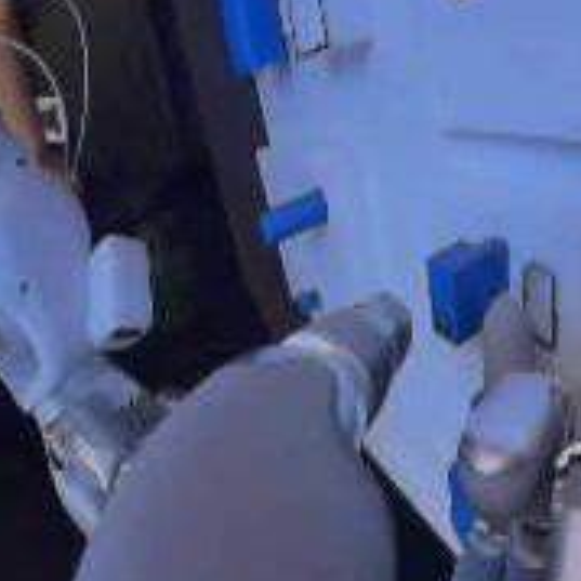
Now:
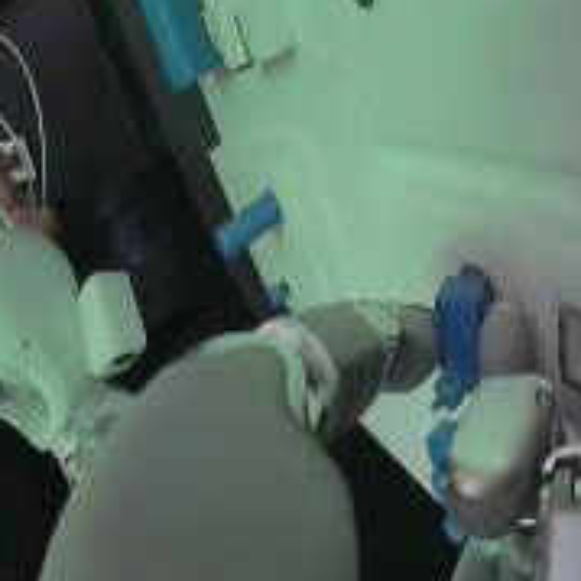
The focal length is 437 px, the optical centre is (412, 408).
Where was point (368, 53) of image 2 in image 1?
[456, 42]
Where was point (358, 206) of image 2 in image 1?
[415, 205]
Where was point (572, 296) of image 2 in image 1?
out of view
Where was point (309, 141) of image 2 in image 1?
[371, 135]
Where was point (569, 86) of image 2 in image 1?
out of view
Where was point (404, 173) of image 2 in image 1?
[474, 168]
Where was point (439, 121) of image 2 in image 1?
[525, 112]
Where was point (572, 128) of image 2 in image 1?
out of view
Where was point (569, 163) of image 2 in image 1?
out of view
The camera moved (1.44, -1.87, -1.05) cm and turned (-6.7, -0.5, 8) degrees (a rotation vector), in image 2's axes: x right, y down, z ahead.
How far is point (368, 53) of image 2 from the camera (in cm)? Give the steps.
In image 1: (456, 42)
Lens distortion: too large to triangulate
Depth by eye ~ 11.7 cm
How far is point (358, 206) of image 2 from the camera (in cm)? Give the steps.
In image 1: (415, 205)
Lens distortion: too large to triangulate
Depth by eye ~ 17.6 cm
